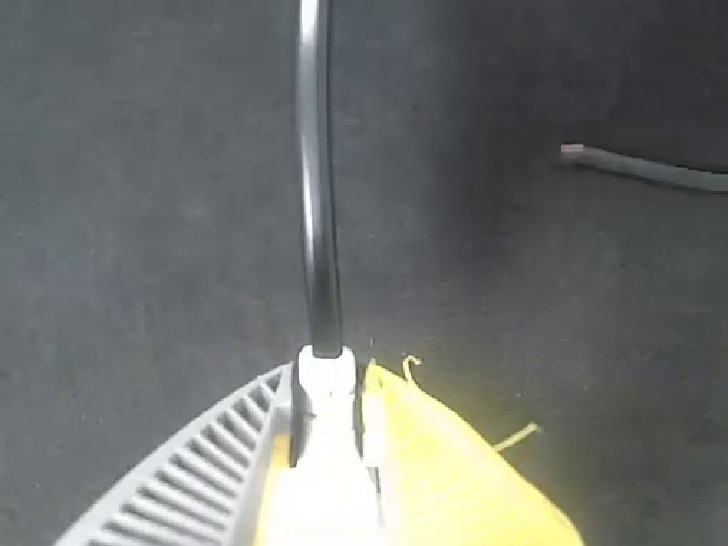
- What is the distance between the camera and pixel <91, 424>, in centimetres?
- 21.4 centimetres
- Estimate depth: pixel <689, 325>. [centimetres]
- 18.2 centimetres
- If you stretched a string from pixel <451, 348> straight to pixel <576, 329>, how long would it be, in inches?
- 1.4 inches
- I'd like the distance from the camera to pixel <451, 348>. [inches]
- 7.5 inches
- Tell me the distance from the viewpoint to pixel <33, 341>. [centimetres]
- 20.6 centimetres
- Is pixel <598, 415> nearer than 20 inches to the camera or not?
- yes
